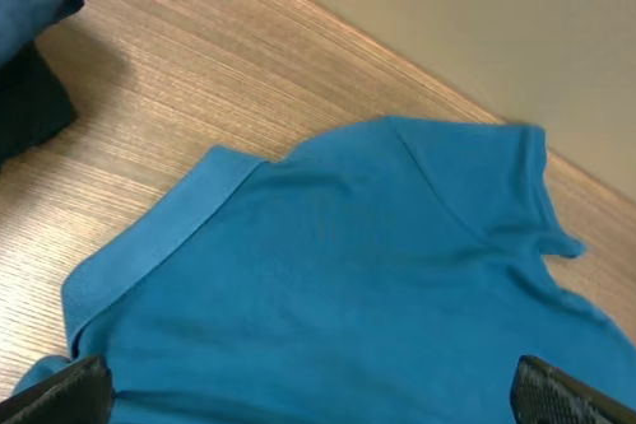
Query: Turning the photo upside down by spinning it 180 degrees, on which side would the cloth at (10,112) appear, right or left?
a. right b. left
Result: a
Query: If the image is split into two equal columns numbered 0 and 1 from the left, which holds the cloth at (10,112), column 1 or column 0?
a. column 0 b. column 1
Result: a
